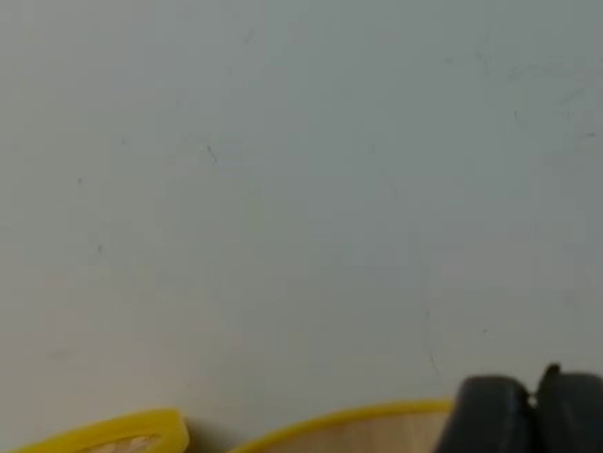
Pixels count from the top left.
### Which one is less deep in the scene, the surface at (x=76, y=299) or the surface at (x=424, y=403)?
That's the surface at (x=424, y=403).

### The surface at (x=537, y=243) vs the surface at (x=196, y=316), which is nearer the lens?
That would be the surface at (x=537, y=243).

### Is the surface at (x=399, y=102) out past 30 cm from the camera?
Yes

### Let me check the distance from the surface at (x=196, y=316) to the surface at (x=76, y=299). Measure in cm.
Straight line: 9.4 cm.

### Where along the depth axis is the surface at (x=340, y=339), counting from the camera? Measure in cm.
The camera is 80.2 cm from the surface at (x=340, y=339).

### How far back from the lens is the surface at (x=312, y=268)? Measure in cm.
Approximately 79.2 cm.

